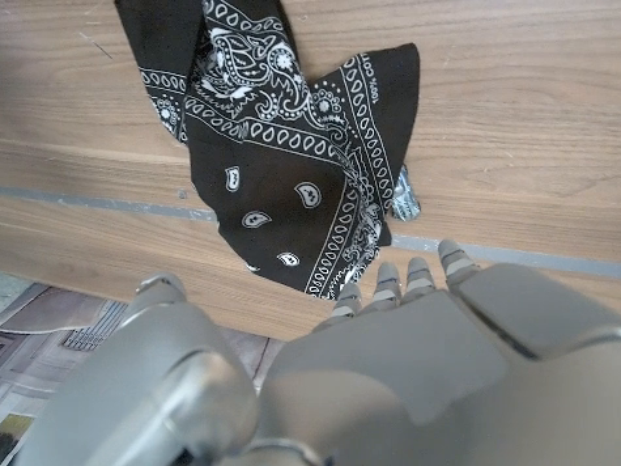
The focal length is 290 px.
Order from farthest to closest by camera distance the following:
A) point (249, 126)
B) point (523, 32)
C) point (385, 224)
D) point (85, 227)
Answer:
1. point (85, 227)
2. point (385, 224)
3. point (249, 126)
4. point (523, 32)

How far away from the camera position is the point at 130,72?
342mm

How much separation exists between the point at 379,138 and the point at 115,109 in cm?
32.6

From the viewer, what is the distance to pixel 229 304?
0.551 metres

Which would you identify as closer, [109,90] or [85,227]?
[109,90]

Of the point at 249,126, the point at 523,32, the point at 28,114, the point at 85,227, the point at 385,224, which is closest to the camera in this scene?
the point at 523,32

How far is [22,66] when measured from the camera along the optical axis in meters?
0.381

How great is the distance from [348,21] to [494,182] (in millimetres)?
199

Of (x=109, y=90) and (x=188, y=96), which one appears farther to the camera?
(x=109, y=90)

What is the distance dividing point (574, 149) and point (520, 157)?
41 mm

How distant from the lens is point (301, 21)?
263 millimetres

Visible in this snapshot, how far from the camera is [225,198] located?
32.3cm

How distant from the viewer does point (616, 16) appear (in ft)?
0.666

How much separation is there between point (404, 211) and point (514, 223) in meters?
0.117

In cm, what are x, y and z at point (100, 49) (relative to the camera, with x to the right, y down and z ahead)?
(-23.0, -18.5, 33.7)

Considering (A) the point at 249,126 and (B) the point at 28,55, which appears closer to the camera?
(A) the point at 249,126

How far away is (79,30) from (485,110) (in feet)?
1.392

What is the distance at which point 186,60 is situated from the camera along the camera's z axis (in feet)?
0.940

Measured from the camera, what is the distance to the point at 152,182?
42.9 cm

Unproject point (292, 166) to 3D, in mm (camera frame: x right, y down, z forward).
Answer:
(-18, -60, 295)

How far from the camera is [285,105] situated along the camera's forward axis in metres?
0.287

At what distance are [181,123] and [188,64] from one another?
0.057m

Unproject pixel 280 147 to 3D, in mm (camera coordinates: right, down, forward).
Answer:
(-29, -78, 295)
